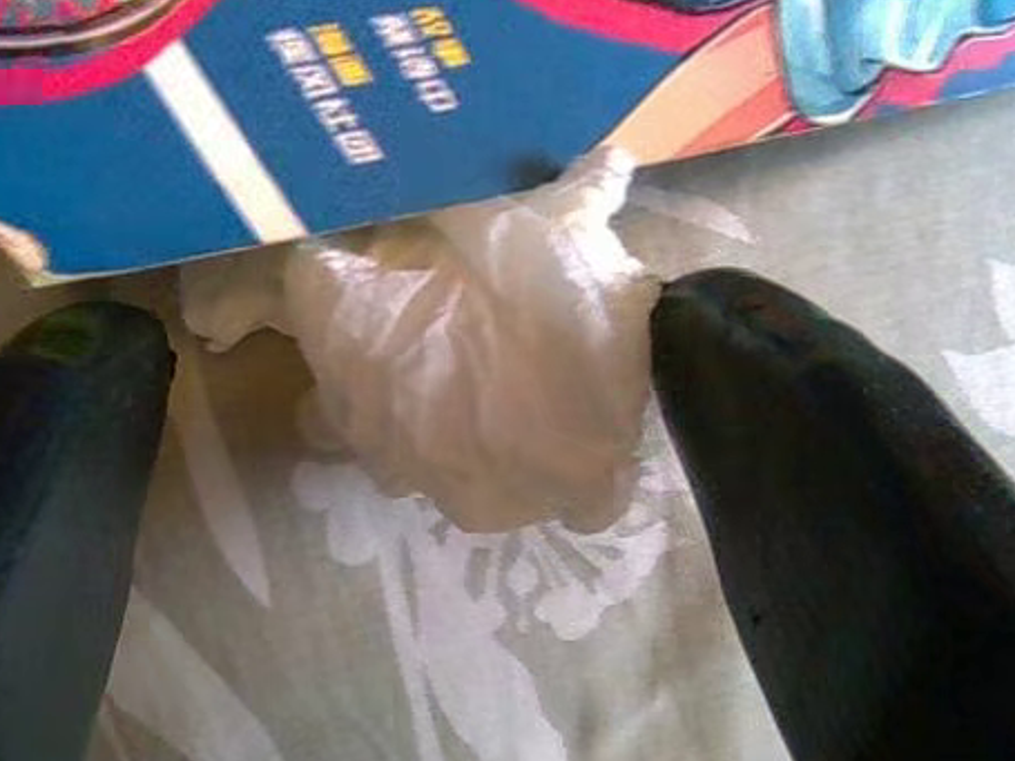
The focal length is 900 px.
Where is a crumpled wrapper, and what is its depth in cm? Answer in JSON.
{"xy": [467, 380], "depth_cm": 9.4}
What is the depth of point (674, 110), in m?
0.10
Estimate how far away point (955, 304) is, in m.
0.14
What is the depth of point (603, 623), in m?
0.14
